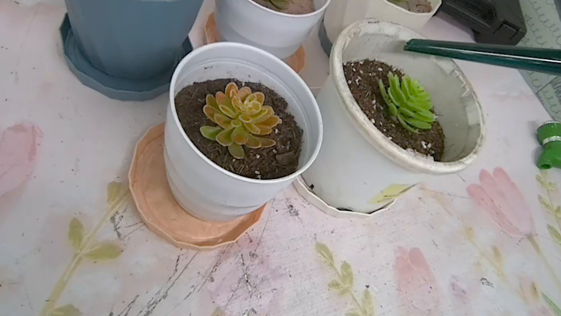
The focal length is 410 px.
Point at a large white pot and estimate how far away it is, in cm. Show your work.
Pixel: (364, 170)
Edges: (319, 107), (484, 138)
Apparent size = √((484 − 319)² + (138 − 107)²) = 168 px
True size ≈ 16.0 cm
Depth = focal length × true size ÷ apparent size = 410 × 16.0 ÷ 168 = 39.0 cm
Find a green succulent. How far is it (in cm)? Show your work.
Pixel: (408, 99)
Edges: (388, 82), (431, 125)
Apparent size = √((431 − 388)² + (125 − 82)²) = 61 px
True size ≈ 5.8 cm
Depth = focal length × true size ÷ apparent size = 410 × 5.8 ÷ 61 = 39.0 cm
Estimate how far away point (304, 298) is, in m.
0.387
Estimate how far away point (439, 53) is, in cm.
41.5
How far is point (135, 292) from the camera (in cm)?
33.6
